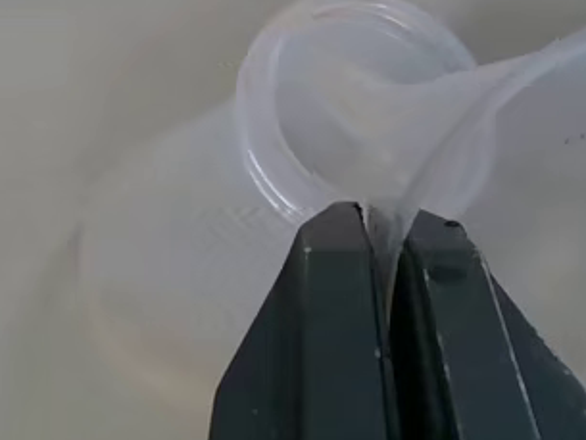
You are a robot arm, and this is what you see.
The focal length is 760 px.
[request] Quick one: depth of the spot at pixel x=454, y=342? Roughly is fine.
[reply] 7 cm
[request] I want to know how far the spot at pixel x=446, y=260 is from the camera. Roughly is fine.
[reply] 8 cm
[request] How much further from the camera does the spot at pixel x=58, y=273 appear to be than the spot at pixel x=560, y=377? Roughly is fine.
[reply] 16 cm
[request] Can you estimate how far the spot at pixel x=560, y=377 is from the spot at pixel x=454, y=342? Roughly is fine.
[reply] 1 cm
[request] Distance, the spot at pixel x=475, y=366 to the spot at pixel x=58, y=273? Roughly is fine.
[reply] 18 cm
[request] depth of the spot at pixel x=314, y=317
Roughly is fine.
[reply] 7 cm
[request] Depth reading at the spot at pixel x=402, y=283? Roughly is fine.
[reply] 8 cm
